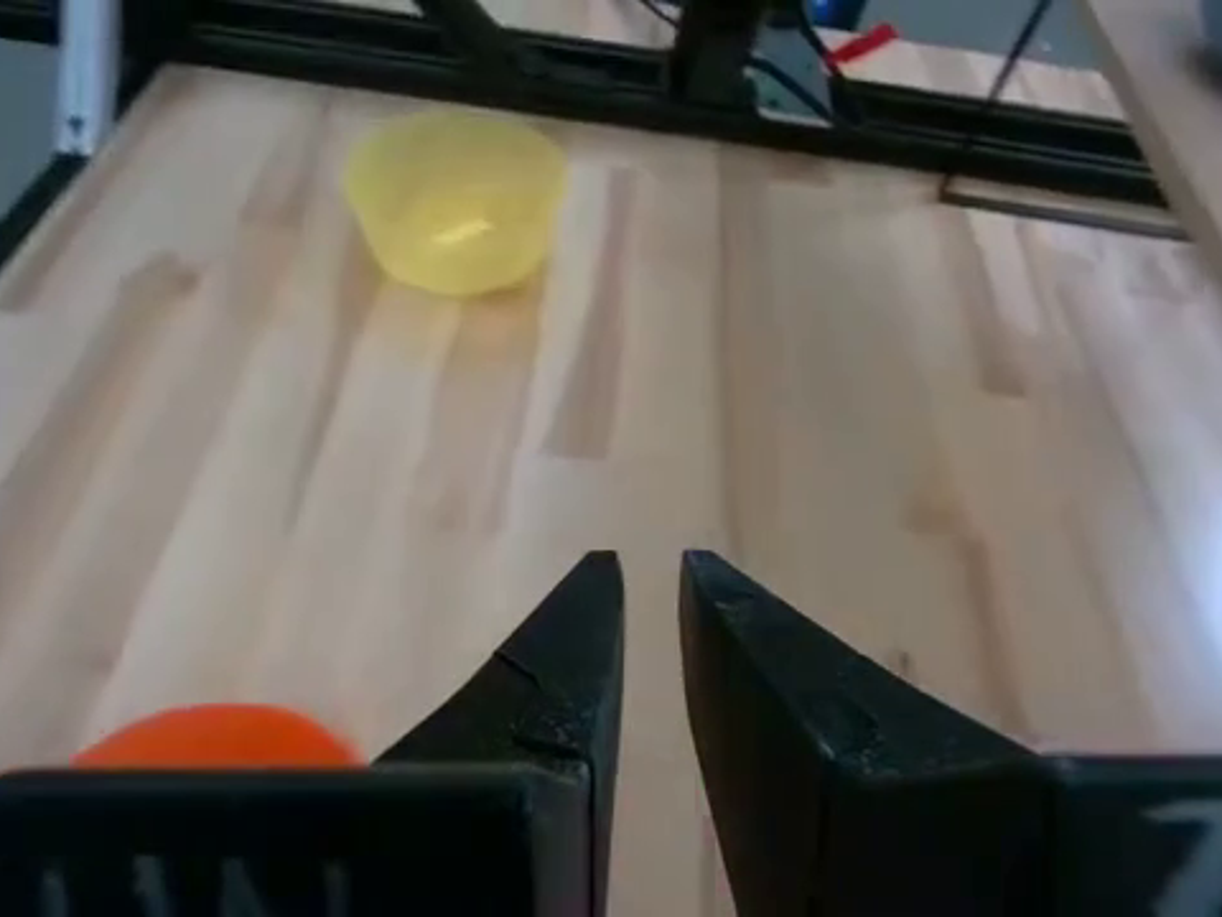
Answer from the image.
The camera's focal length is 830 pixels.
I'm curious how wide the yellow bowl is. Measure in inches. Answer: 4.2
What is the depth value of the yellow bowl, in inches? Answer: 18.5
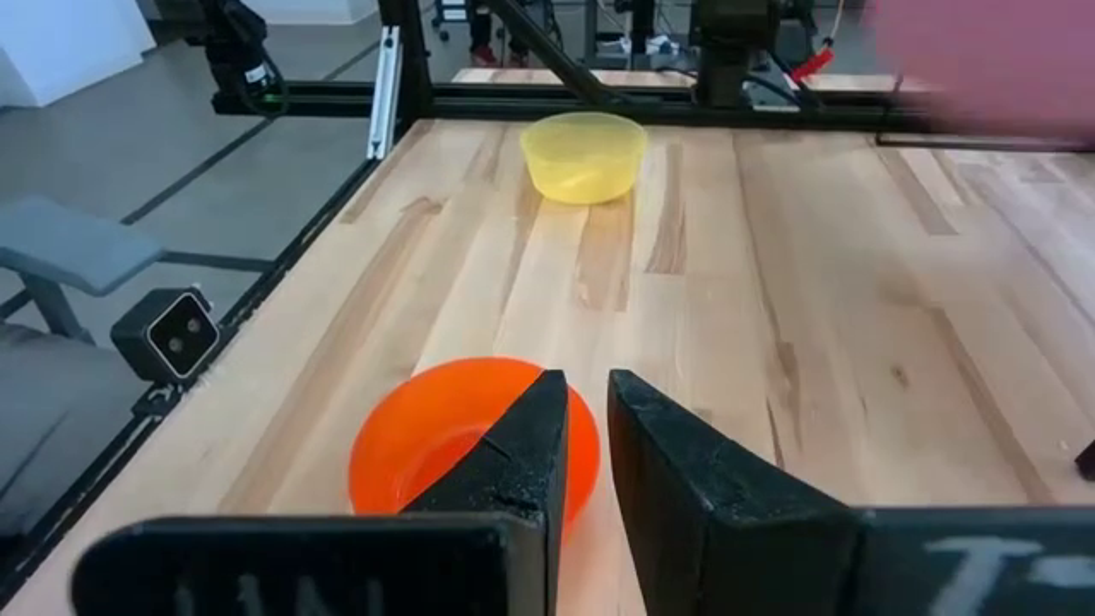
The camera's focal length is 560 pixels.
What is the depth value of the orange bowl seen at (x=438, y=411), in inches? Answer: 12.2
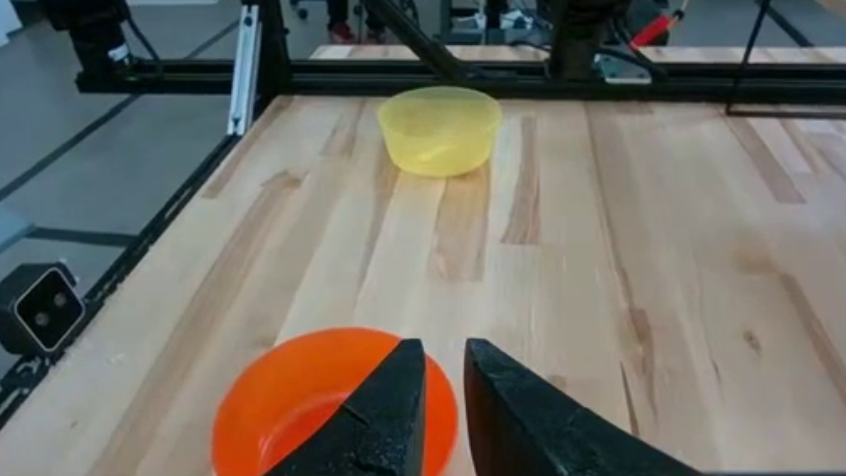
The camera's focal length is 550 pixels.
What is the depth value of the yellow bowl seen at (x=441, y=119), in inches? Answer: 22.0
